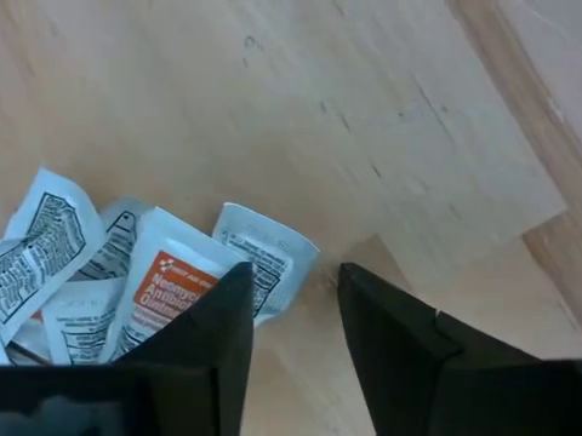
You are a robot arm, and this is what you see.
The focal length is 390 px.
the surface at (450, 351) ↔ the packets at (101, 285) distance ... 81 millimetres.
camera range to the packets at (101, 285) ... 97 millimetres.
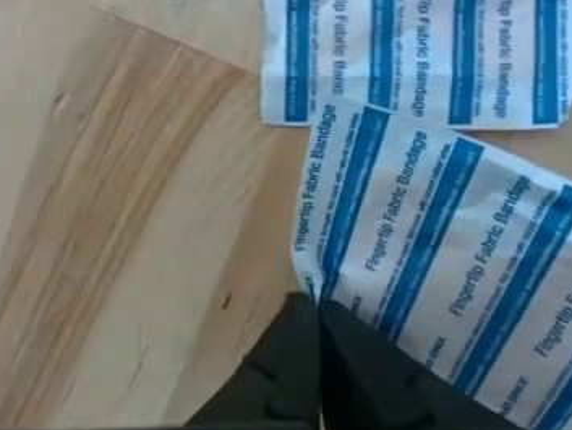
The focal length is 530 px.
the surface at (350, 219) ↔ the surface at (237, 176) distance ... 21 millimetres.
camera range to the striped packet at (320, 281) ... 92 millimetres.
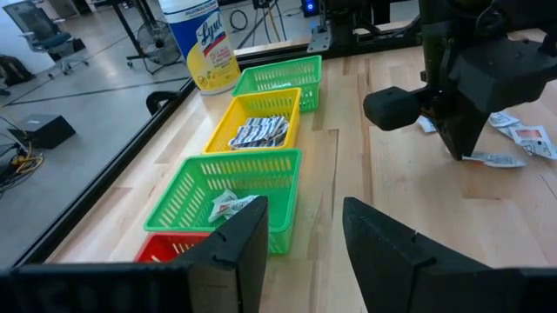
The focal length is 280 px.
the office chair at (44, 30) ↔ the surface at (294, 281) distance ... 5600 millimetres.
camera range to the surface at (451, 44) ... 248 millimetres.
